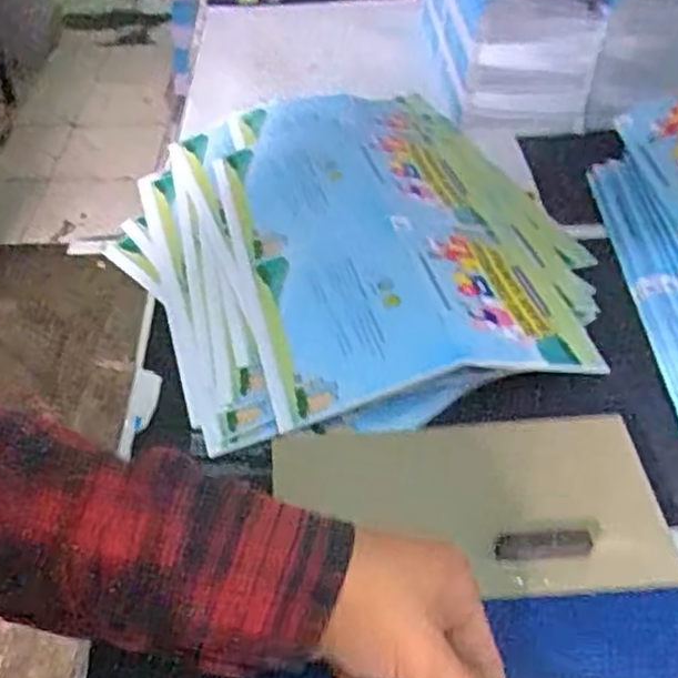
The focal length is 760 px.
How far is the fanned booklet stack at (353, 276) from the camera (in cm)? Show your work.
Endpoints: (108, 260), (596, 260)
Actual size: about 38.0 cm
Size in pixels = 596 - 108 = 488 px
Depth = focal length * actual size / size in pixels = 760 * 38.0 / 488 = 59.2 cm
